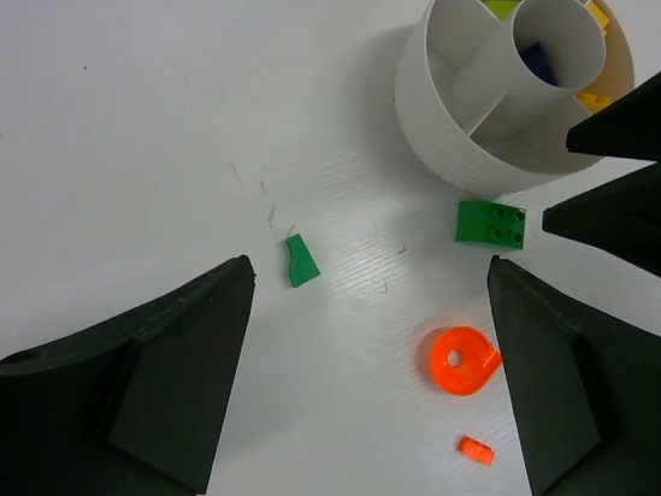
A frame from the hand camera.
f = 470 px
the square green brick located at (488,223)_width	3.2cm
the square green brick located at (488,223) maximum length	5.0cm
